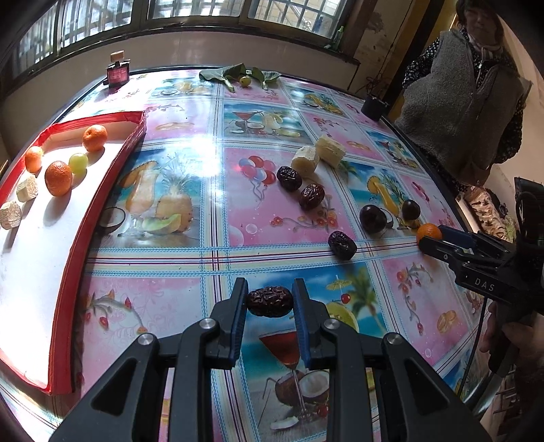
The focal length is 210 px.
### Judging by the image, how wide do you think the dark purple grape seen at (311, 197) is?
about 2.1 centimeters

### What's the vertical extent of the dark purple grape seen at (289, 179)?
about 1.7 centimeters

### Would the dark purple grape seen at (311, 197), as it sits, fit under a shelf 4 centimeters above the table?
yes

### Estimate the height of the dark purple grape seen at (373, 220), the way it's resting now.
about 2.2 centimeters

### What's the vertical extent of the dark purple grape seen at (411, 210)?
about 2.1 centimeters

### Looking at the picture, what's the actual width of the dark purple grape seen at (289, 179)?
about 2.8 centimeters

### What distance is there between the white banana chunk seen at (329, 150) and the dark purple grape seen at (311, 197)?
about 8.9 centimeters

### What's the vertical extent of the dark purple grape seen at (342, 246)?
about 1.7 centimeters

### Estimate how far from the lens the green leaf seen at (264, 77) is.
about 38.0 centimeters

